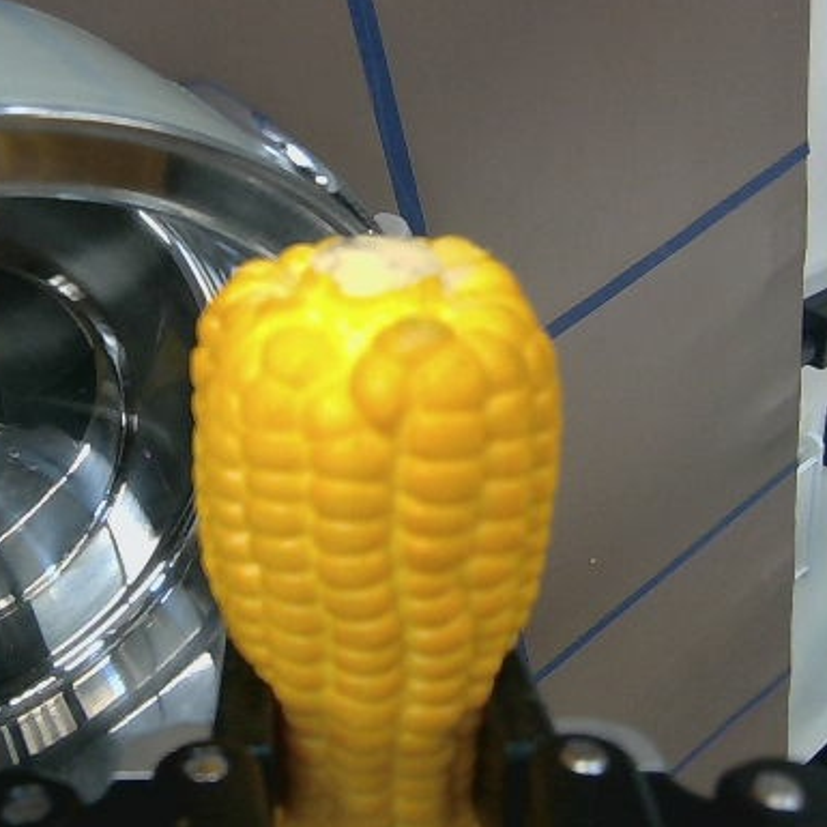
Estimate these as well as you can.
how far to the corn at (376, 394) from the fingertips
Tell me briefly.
Right now, the corn at (376, 394) is 7.4 centimeters from the gripper tips.
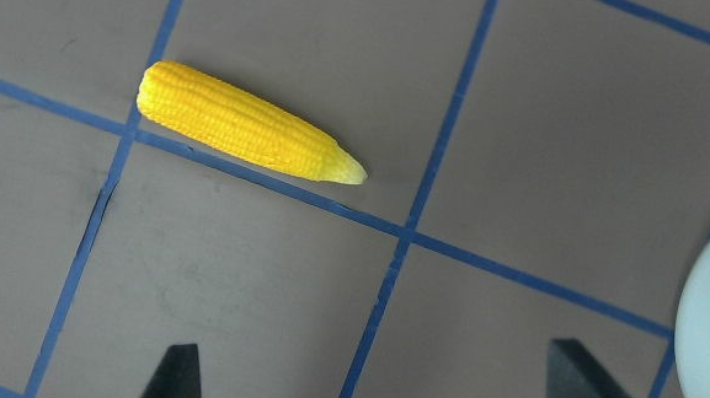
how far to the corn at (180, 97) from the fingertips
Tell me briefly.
Right now, the corn at (180, 97) is 29.8 centimeters from the gripper tips.
